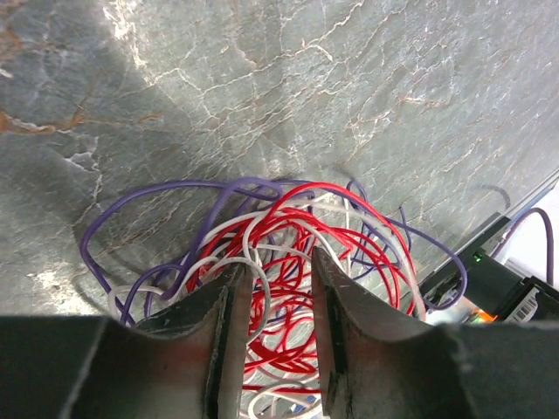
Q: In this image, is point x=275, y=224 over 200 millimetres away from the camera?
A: nope
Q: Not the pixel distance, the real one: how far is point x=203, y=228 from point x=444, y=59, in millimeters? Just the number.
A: 144
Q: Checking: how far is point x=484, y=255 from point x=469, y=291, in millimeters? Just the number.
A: 51
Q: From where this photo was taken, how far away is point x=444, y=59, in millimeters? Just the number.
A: 171
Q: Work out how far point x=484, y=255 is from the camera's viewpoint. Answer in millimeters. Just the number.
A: 436
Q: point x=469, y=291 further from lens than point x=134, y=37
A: yep
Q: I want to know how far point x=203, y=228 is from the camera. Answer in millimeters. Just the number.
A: 130
